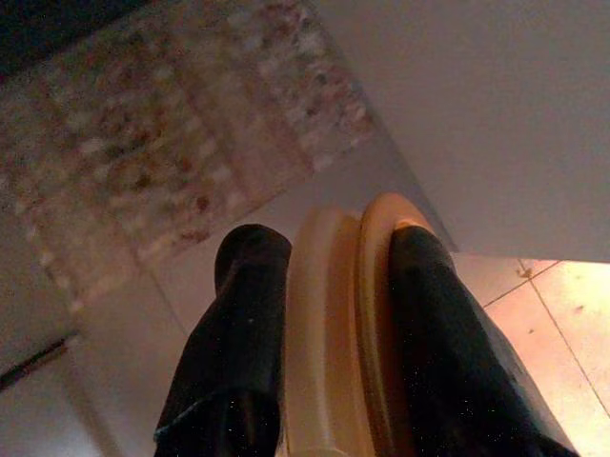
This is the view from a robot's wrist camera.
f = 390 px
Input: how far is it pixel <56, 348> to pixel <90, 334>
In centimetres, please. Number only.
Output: 5.6
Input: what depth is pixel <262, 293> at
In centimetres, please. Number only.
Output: 6.7
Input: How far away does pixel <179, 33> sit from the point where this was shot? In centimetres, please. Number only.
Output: 70.9
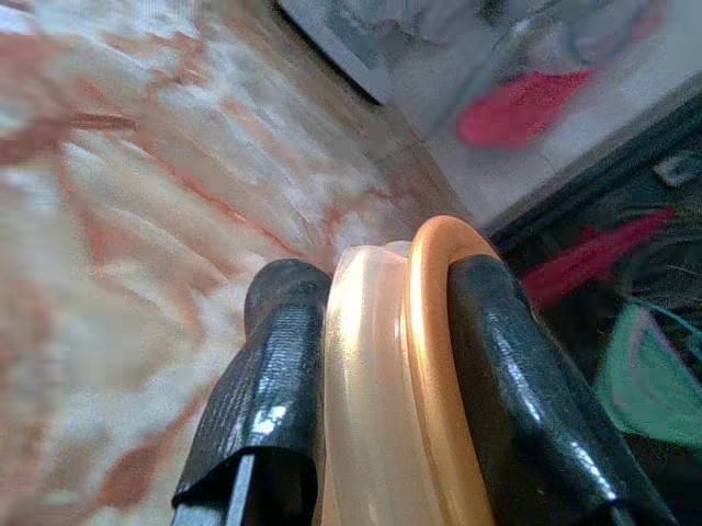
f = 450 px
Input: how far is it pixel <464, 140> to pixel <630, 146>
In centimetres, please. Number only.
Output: 30.3
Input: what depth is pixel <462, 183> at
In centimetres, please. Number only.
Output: 94.4
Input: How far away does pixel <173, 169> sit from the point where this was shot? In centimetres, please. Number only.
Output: 25.6
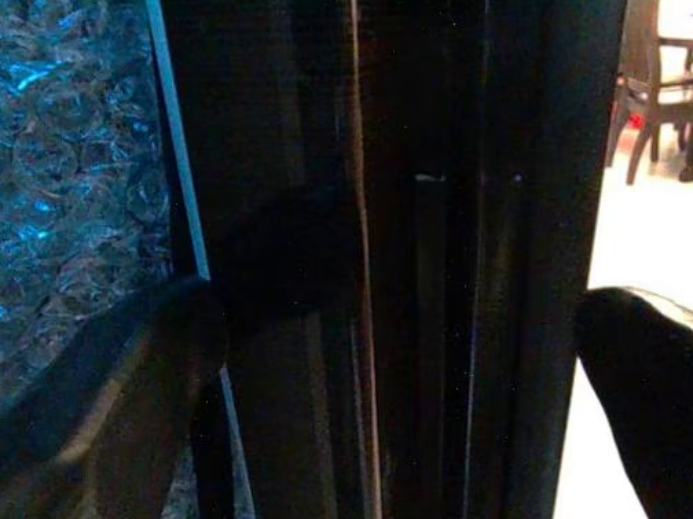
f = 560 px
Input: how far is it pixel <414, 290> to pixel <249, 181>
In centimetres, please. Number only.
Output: 4.1
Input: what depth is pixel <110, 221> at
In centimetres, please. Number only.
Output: 9.9
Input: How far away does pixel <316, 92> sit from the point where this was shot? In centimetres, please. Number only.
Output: 8.5
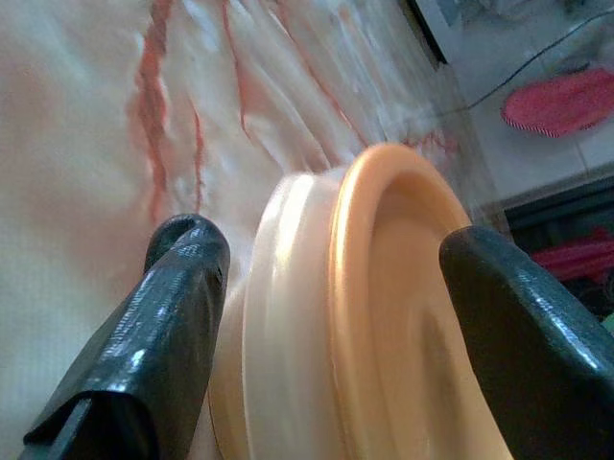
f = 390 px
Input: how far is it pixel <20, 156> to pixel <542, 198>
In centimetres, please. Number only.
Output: 101.0
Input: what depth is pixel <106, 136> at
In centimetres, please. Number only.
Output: 11.3
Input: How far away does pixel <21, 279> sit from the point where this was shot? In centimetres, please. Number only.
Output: 8.4
